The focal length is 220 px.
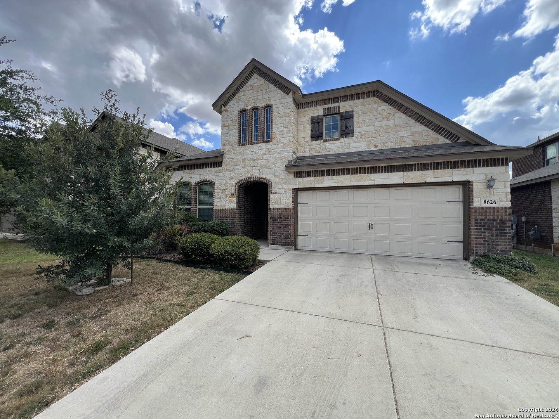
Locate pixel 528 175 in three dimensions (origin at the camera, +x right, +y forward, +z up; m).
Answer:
(12.32, 10.90, 1.70)

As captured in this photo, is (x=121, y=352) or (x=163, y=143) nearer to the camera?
(x=121, y=352)

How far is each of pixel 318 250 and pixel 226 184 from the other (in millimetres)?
4967

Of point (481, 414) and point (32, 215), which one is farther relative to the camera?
point (32, 215)

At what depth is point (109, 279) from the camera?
475 cm

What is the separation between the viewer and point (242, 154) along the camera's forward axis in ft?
31.8

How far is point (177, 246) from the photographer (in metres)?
8.00

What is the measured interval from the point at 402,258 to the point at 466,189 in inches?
115

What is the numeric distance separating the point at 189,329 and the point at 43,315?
259 cm

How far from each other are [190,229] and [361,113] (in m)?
8.27

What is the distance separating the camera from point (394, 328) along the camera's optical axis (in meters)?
3.08

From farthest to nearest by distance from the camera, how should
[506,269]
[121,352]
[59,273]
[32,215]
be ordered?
[506,269] > [59,273] > [32,215] > [121,352]

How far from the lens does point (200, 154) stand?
11.6 metres

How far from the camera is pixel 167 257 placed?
24.2 feet

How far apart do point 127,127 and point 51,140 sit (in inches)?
45.2

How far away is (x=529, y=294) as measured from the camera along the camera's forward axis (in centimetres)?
431

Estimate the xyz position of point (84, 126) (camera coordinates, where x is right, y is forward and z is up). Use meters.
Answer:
(-3.55, 4.02, 1.52)

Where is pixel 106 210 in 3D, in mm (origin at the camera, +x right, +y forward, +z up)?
(-3137, 4004, -25)

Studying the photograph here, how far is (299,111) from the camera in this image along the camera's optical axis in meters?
9.76

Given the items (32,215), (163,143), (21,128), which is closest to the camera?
(32,215)

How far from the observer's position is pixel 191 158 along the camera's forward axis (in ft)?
34.6

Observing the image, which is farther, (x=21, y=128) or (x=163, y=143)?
(x=163, y=143)

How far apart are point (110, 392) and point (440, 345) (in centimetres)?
354
